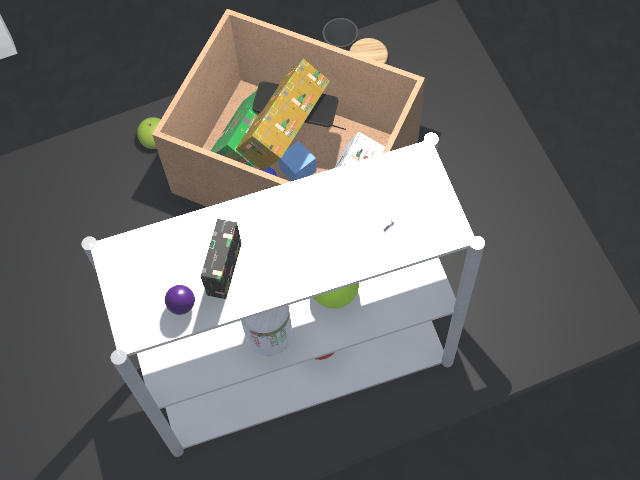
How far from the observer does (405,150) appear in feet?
4.854

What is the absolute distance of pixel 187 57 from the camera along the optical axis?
303.3 centimetres

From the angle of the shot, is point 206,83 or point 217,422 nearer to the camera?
point 217,422

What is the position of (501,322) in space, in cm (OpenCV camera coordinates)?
(33.3, 15.1, 189.7)

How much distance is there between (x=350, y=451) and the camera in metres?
1.803

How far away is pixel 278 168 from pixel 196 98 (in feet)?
0.723

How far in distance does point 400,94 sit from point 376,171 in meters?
0.502

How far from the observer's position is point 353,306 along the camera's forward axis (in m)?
1.645

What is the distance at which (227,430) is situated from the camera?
1.817 m

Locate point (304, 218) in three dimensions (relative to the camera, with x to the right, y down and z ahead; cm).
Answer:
(-2.2, -3.0, 143.8)

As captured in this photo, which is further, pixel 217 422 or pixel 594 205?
pixel 594 205

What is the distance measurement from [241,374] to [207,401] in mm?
264

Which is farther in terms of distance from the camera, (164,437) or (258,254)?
(164,437)

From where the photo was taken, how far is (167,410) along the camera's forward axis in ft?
6.024

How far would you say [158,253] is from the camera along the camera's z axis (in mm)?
1421

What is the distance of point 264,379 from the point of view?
185.5 centimetres

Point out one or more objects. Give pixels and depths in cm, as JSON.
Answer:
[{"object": "ball", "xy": [179, 299], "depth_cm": 134.9}, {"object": "cube", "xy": [297, 162], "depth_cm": 199.2}]

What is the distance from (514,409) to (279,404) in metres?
0.912
